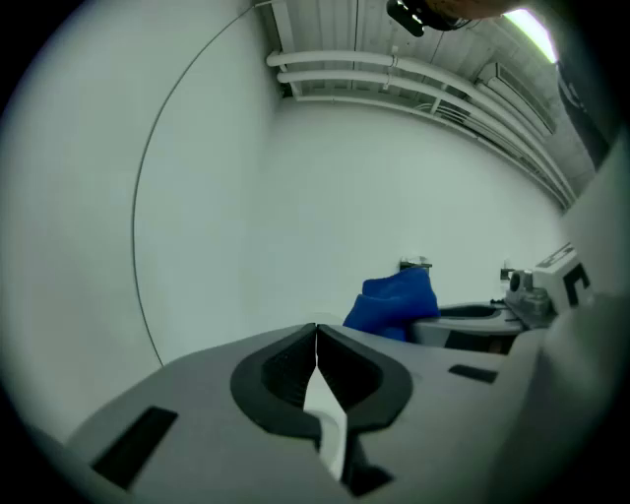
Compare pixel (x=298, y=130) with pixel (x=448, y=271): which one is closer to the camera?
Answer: Pixel (x=448, y=271)
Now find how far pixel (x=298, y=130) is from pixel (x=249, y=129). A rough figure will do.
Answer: 43 cm
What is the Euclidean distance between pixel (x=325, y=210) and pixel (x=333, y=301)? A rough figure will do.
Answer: 59 cm
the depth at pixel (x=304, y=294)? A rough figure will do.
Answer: 91 cm
